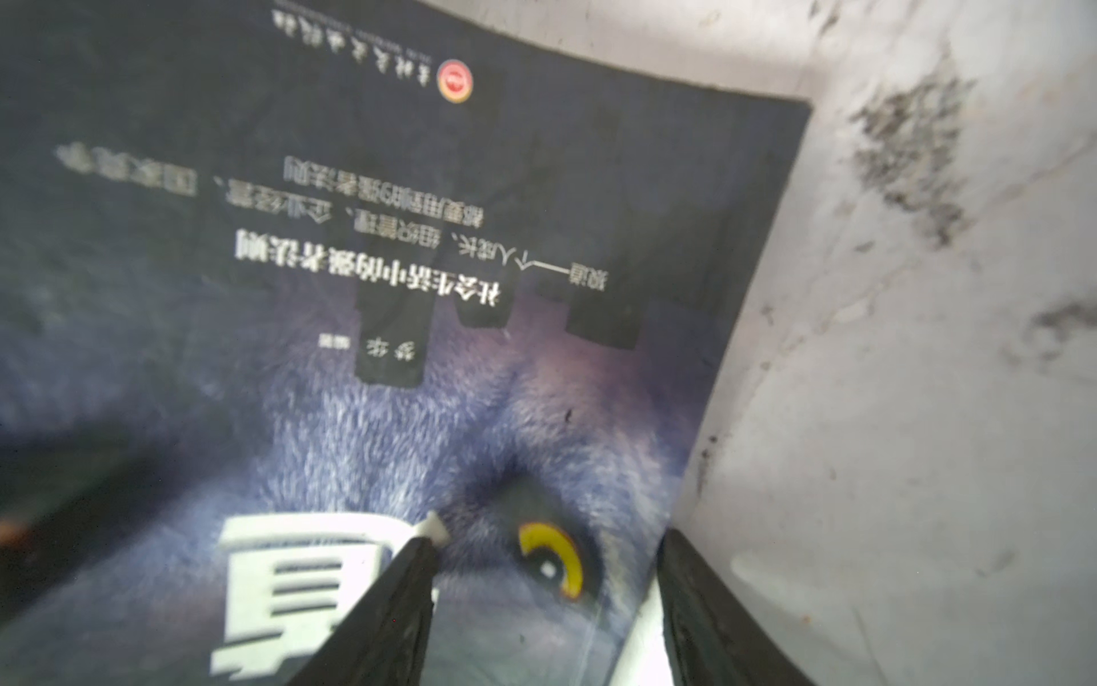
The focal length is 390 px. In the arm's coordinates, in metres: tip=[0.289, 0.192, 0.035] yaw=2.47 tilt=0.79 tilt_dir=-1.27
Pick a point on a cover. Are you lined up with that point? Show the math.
Cover: pixel (383, 246)
Going straight down, the gripper lands at: (538, 552)
Gap right in the image ≈ -0.012 m
Gap up in the image ≈ 0.068 m
Image right, in the arm's axes = (cos(yaw), sin(yaw)) = (cos(2.47), sin(2.47)) = (-0.783, 0.622)
Image up, in the arm's axes = (-sin(yaw), cos(yaw)) = (-0.622, -0.783)
Move = gap right × image right + gap up × image up = -0.012 × (-0.783, 0.622) + 0.068 × (-0.622, -0.783) = (-0.033, -0.061) m
Target = tip + move = (0.289, 0.192) + (-0.033, -0.061) = (0.256, 0.131) m
Length of the move = √((-0.033)² + (-0.061)²) = 0.069 m
Lined up (within 0.02 m)? 0.069 ≥ 0.02, so no
